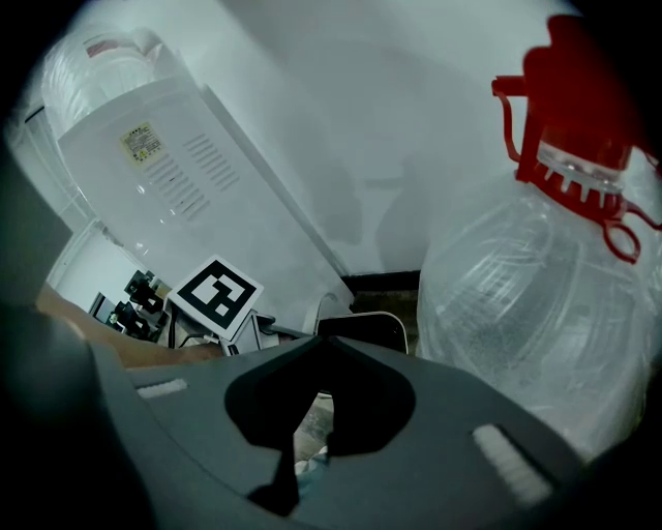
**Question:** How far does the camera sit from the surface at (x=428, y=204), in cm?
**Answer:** 26.9 centimeters

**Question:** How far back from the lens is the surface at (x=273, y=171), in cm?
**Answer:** 31.0 centimeters

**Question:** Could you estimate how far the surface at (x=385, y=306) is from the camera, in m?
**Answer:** 0.517 meters

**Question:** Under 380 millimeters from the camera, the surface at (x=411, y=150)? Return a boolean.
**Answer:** True

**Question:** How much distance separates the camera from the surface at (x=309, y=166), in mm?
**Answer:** 283 millimeters

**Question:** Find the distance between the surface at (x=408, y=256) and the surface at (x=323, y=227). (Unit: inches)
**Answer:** 9.5 inches

